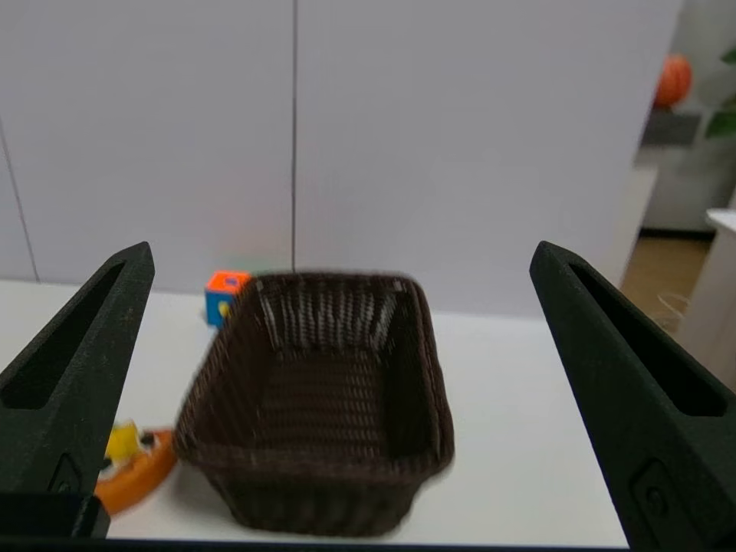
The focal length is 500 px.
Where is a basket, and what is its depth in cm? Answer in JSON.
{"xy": [315, 430], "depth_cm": 49.1}
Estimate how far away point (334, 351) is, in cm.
60.8
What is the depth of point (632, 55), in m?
0.532
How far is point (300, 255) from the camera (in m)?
0.699
